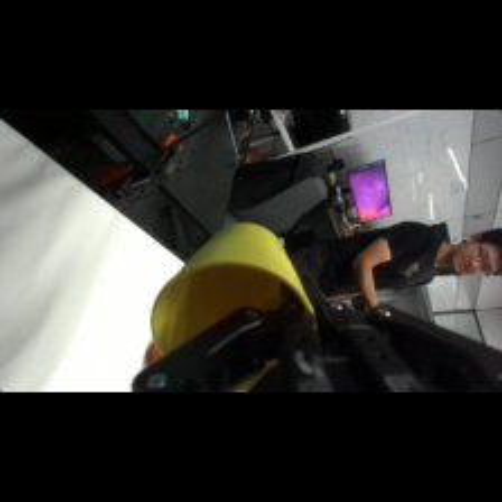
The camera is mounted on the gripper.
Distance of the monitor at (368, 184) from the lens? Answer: 247.8 cm.
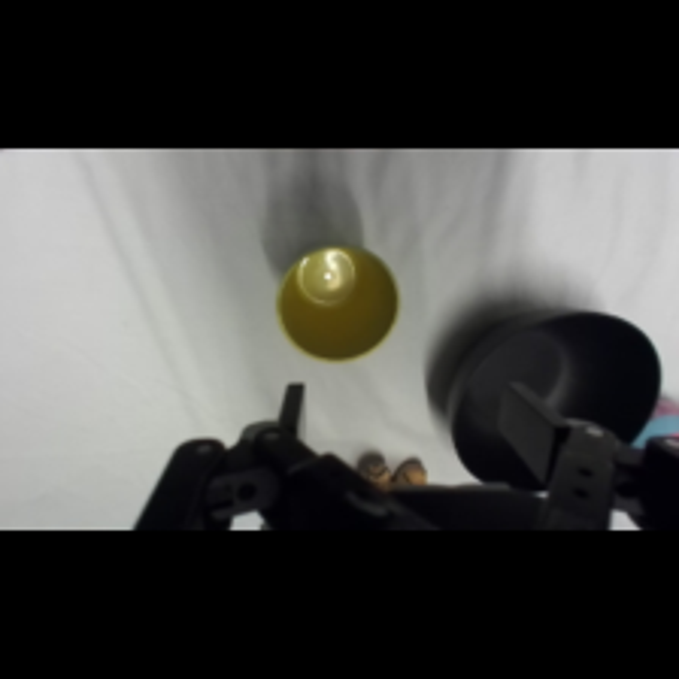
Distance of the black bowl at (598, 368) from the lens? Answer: 33.5 cm.
